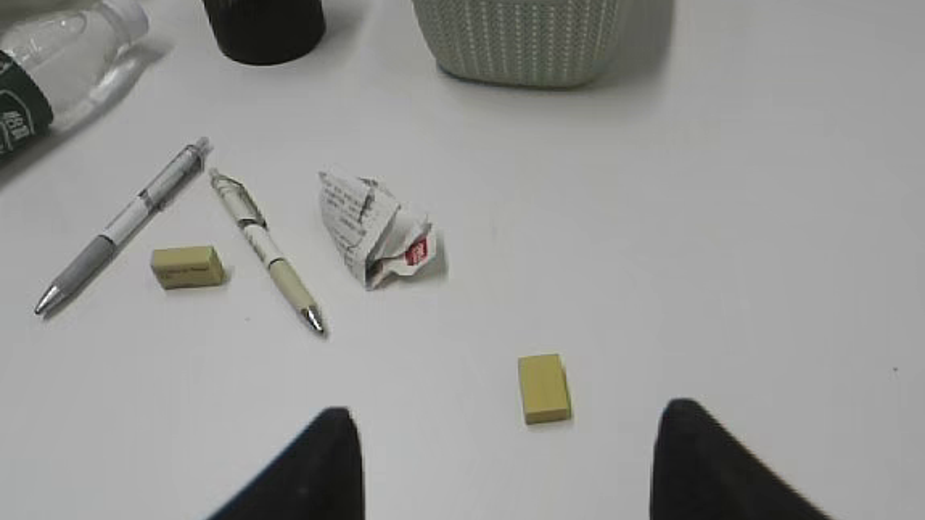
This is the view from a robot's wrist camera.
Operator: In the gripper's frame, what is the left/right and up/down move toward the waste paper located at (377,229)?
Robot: Left by 0.065 meters, down by 0.066 meters
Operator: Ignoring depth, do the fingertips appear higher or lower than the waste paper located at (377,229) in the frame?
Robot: Lower
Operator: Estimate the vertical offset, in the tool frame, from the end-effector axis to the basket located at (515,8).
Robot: Up by 0.035 meters
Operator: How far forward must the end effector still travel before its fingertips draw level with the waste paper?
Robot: 0.300 meters
